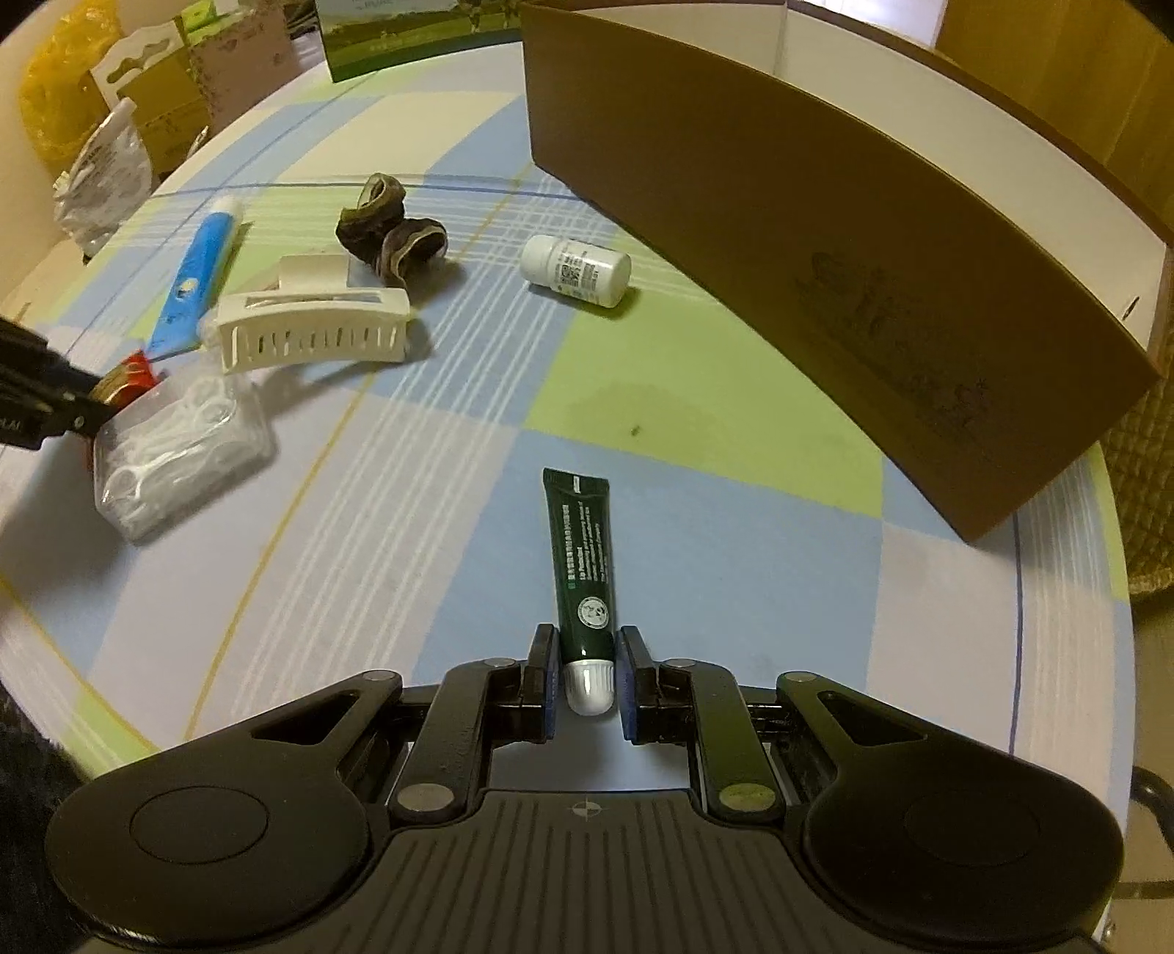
Is the white pill bottle supposed to come closer to the camera or go farther from the camera to get to the dark green tube?
Answer:
closer
Toward the dark green tube in the image: is the brown cardboard box at (843, 243) moved up or down?
Answer:
down
Is the dark green tube slimmer than 4 cm? Answer yes or no.
Answer:
yes
With respect to the picture, does the white pill bottle head down or up to reach the dark green tube?
Answer:
down
Is the brown cardboard box at (843, 243) on the right-hand or left-hand side of the white pill bottle in this picture?
Answer:
right
Versus the brown cardboard box at (843, 243), is the dark green tube further right or further left in the image?
Answer:
left
